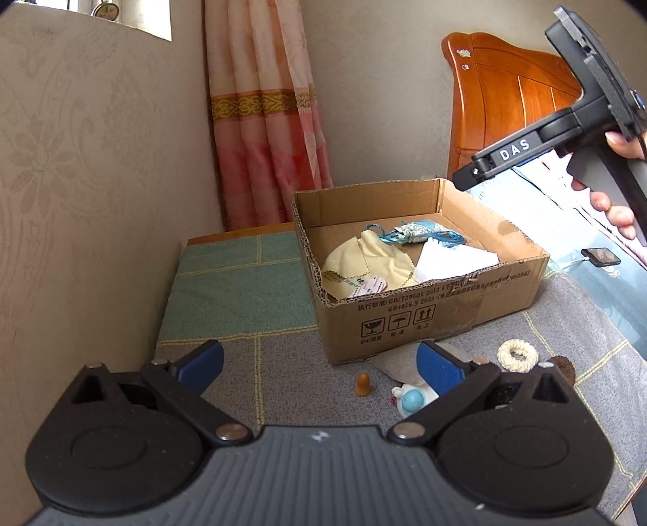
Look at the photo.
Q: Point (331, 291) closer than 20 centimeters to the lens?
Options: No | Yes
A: No
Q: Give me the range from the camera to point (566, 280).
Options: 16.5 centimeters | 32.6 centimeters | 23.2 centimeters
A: 32.6 centimeters
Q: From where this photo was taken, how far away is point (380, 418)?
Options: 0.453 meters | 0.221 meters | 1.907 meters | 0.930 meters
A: 0.221 meters
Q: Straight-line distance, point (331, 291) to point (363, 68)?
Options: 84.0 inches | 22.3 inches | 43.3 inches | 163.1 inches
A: 43.3 inches
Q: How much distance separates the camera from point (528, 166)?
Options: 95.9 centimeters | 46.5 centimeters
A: 95.9 centimeters
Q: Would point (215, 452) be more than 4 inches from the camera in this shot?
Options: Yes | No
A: No
